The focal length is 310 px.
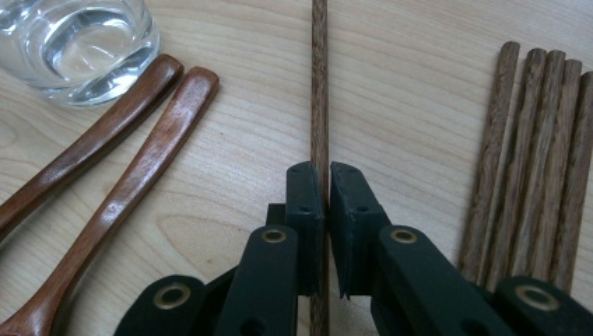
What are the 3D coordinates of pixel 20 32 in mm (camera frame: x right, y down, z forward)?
(-130, -63, 143)

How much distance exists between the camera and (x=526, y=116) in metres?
0.13

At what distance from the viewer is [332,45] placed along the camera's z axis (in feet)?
0.50

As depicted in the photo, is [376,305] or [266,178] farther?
[266,178]

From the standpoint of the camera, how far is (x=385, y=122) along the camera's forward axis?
5.31 inches

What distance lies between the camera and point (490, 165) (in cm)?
11.9

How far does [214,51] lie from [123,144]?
6.3 cm

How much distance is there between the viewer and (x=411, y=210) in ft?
0.39

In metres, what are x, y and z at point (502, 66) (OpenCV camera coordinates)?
(0.094, -0.046, 0.136)

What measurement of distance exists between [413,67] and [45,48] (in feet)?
0.58

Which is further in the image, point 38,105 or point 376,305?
point 38,105

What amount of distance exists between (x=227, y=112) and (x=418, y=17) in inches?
4.35

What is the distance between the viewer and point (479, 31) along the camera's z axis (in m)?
0.15

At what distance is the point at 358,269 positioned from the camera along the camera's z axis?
3.03 inches

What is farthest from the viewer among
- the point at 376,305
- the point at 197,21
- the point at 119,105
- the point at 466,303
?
the point at 197,21

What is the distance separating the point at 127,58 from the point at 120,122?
0.03m

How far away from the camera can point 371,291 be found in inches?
3.07

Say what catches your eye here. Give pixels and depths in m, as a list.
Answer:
- single chopstick (319, 84): 0.122 m
